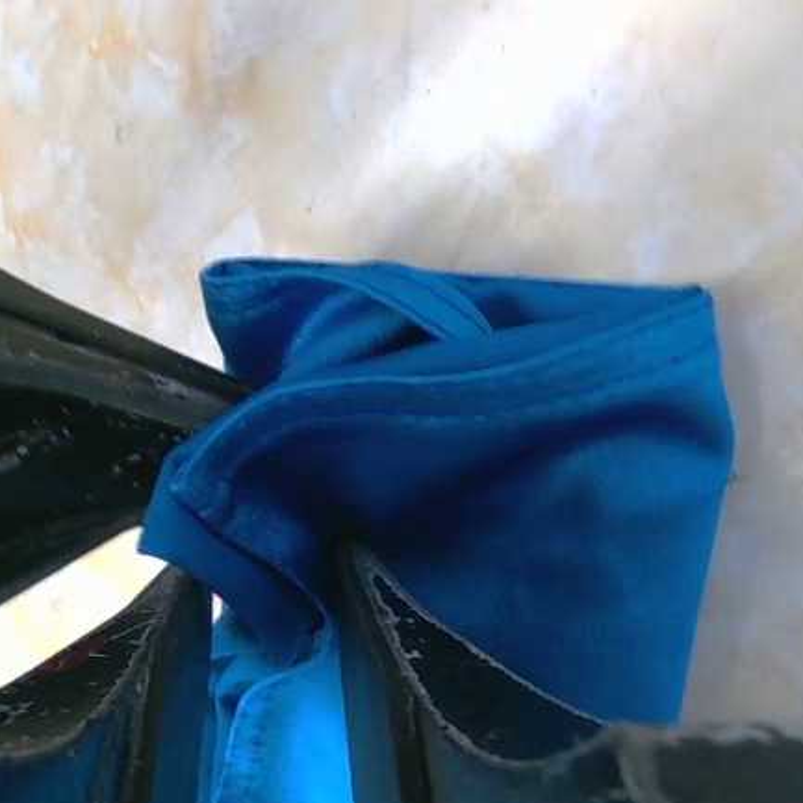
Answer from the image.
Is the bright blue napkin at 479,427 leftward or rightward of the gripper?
Right, I think.
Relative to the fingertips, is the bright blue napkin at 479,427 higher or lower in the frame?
The bright blue napkin at 479,427 is higher in the frame.
